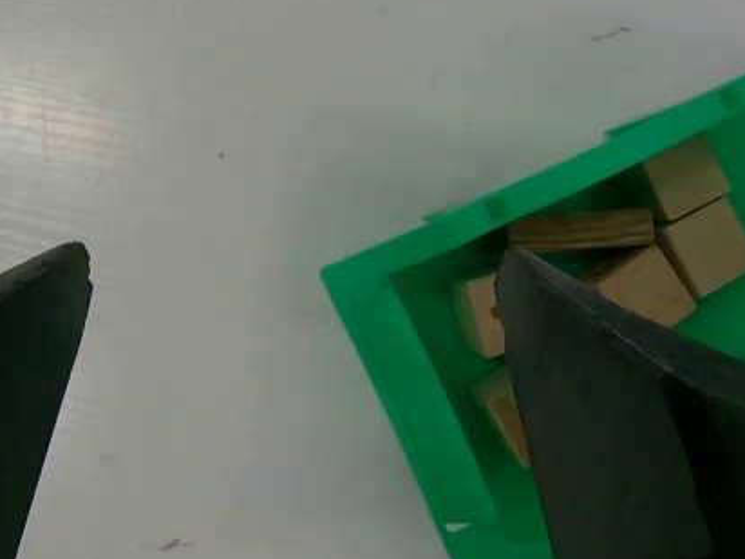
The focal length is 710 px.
What's the depth to the plain cube located at (x=706, y=245)? Roughly is fine. Tell me briefly. Estimated at 11 inches.
Confirm or deny: the plain cube located at (x=706, y=245) is wider than 3 inches. No.
